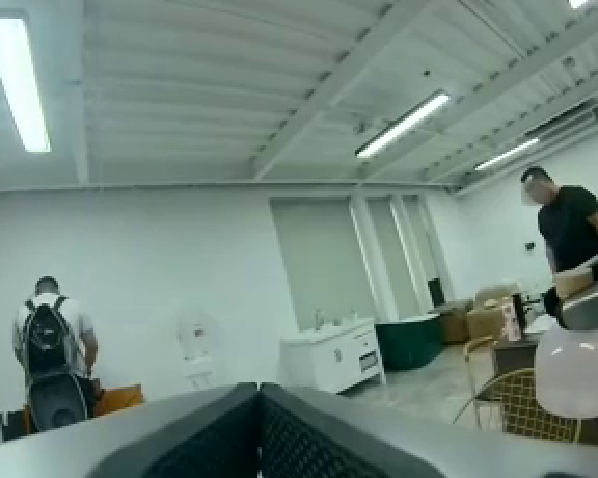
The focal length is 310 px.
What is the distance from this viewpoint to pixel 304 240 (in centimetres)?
411.4

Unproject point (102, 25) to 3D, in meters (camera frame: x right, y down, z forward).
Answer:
(-1.087, -1.225, 1.353)

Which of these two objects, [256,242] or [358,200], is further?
[358,200]

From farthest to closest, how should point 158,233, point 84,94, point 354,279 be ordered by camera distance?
point 354,279 > point 158,233 > point 84,94

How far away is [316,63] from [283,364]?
3027 millimetres

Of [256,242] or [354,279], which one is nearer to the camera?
[256,242]

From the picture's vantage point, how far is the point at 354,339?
11.280 ft

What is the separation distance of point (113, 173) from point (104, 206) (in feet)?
1.183

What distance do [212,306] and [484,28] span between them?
3640 mm

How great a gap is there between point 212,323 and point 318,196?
7.589 ft

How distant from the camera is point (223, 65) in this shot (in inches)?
79.55

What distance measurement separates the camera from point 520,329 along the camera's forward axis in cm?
154.2

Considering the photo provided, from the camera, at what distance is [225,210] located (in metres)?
3.568

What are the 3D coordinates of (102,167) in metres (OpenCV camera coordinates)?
(-1.958, -0.720, 2.727)

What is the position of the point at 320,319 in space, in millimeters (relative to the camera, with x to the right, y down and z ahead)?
(275, 976, 3802)

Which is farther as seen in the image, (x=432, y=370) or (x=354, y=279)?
(x=354, y=279)

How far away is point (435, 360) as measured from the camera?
3837mm

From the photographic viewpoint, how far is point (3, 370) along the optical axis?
1903mm

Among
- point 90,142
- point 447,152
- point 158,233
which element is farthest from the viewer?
point 447,152

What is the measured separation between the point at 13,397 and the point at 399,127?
14.206 feet

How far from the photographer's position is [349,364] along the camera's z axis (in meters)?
3.319

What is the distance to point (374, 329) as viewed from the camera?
3.675m

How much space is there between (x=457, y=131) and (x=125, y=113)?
4.145 meters
